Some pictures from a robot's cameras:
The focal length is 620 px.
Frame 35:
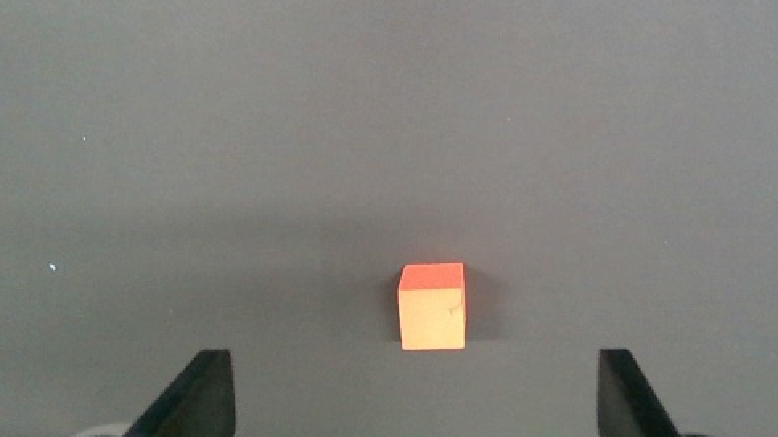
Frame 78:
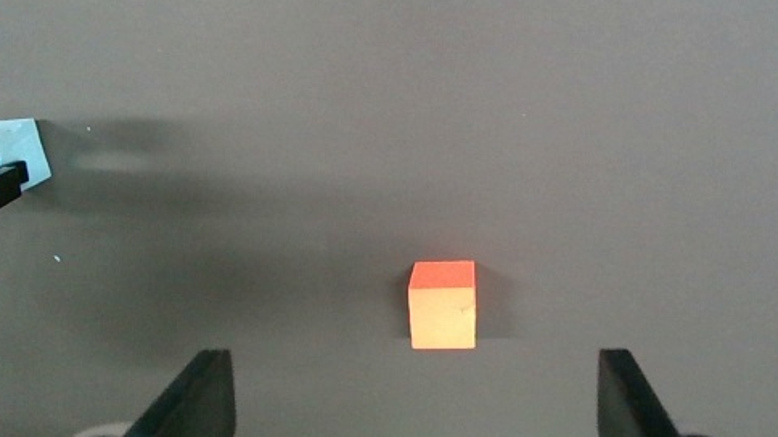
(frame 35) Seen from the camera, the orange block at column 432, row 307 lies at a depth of 587 millimetres.
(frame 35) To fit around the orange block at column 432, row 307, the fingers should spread 65 millimetres.
